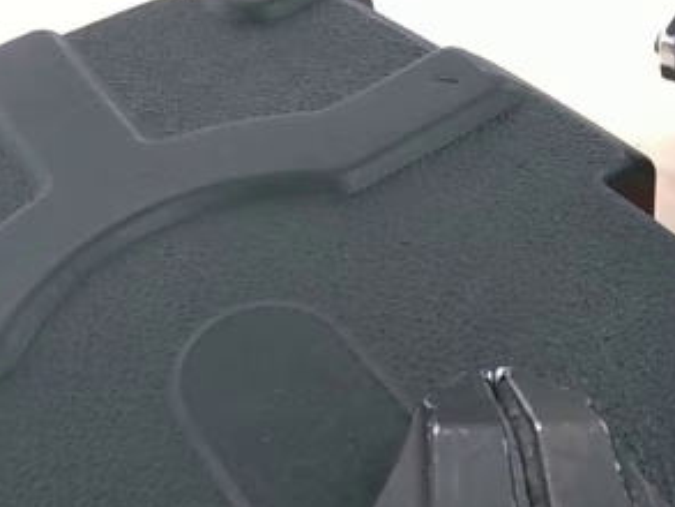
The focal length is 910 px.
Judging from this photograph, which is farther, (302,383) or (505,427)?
(302,383)

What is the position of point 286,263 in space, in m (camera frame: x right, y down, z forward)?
(-0.007, 0.002, 0.124)

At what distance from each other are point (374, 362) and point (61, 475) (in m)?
0.038

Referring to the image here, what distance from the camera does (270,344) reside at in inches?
4.44

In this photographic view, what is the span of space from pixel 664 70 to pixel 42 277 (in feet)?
0.478

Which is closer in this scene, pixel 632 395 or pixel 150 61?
pixel 632 395

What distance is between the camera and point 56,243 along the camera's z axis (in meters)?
0.127

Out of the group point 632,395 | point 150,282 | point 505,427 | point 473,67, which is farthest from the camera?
point 473,67

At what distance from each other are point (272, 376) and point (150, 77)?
0.230 feet

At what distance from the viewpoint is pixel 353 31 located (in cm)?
16.2

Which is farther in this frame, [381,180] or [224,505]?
[381,180]

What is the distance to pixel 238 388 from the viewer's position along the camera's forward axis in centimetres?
10.8

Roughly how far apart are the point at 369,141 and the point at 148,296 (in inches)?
1.56

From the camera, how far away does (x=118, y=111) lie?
15.0 cm

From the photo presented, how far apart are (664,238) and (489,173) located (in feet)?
0.088

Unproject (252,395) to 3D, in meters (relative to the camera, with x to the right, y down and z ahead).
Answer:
(-0.010, 0.017, 0.107)

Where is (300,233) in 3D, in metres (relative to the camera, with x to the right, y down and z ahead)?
(-0.005, -0.002, 0.128)

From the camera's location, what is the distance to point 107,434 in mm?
105

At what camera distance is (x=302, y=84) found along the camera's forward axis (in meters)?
0.153

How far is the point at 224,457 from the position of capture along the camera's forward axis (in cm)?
10.1

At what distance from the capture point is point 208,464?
10.1cm

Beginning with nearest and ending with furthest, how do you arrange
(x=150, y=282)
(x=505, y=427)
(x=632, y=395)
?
1. (x=505, y=427)
2. (x=632, y=395)
3. (x=150, y=282)

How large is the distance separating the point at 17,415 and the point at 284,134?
0.056 meters
